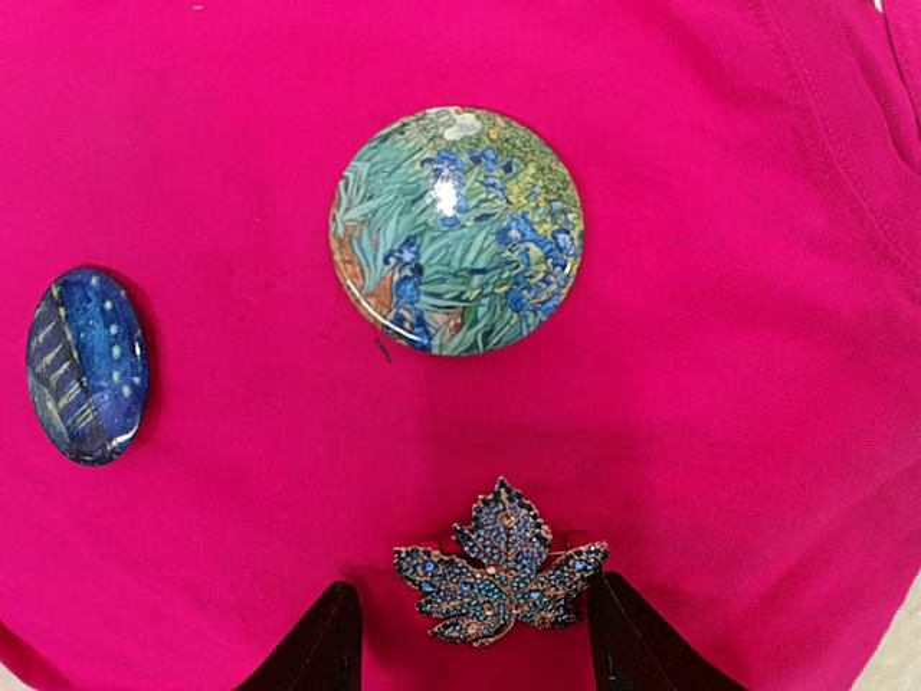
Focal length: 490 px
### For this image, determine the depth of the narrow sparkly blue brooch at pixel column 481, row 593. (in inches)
3.7 in

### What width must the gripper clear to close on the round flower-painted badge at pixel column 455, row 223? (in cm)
4.6 cm

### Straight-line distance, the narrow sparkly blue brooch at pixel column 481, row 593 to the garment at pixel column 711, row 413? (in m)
0.060 m

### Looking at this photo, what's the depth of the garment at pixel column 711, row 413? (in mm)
92 mm

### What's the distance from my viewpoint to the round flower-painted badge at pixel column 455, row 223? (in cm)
8.6 cm

